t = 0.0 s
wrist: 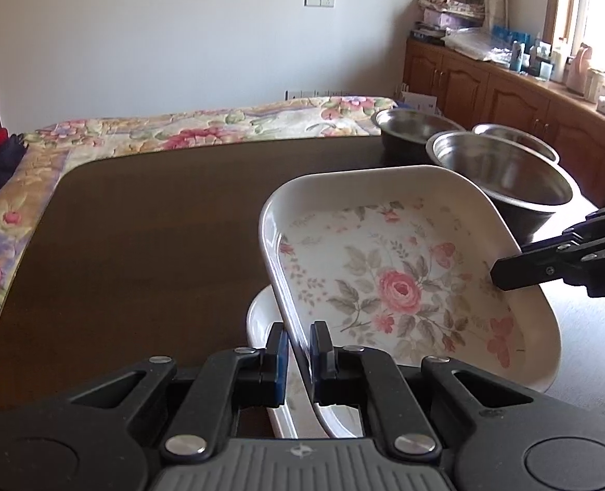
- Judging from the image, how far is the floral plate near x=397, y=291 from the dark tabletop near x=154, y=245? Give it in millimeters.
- Around 212 mm.
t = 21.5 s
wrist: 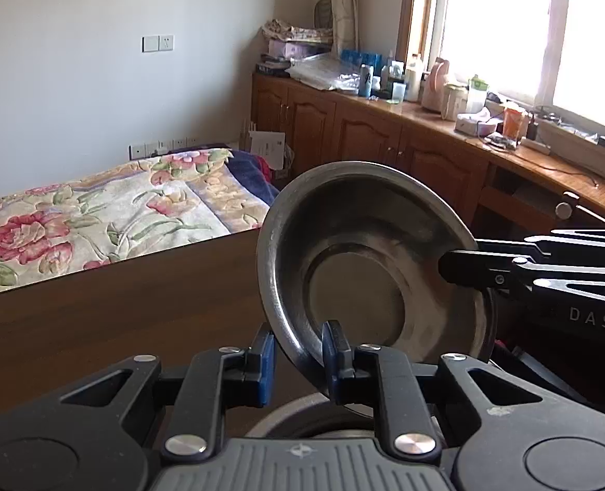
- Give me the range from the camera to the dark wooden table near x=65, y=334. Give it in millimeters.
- Around 316 mm.
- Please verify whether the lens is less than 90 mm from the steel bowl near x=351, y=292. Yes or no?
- No.
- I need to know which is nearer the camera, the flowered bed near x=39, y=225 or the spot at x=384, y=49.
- The flowered bed near x=39, y=225.
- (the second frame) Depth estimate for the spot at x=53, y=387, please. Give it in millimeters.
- Around 263 mm.
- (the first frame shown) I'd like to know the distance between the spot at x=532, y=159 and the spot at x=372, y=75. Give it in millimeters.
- Around 2037 mm.
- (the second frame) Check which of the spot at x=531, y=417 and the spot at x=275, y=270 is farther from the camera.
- The spot at x=275, y=270.
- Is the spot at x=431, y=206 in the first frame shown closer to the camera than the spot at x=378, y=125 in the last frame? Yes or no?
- Yes.
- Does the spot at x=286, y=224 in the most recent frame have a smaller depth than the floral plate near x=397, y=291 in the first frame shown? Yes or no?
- Yes.
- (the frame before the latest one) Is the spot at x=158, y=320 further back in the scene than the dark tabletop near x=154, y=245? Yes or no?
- No.
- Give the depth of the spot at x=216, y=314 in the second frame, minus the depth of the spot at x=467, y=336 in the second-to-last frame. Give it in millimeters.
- 187 mm.
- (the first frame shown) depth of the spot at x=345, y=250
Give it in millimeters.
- Around 203 mm.
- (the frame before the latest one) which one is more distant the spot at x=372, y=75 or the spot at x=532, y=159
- The spot at x=372, y=75.
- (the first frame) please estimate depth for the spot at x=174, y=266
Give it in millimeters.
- Around 294 mm.
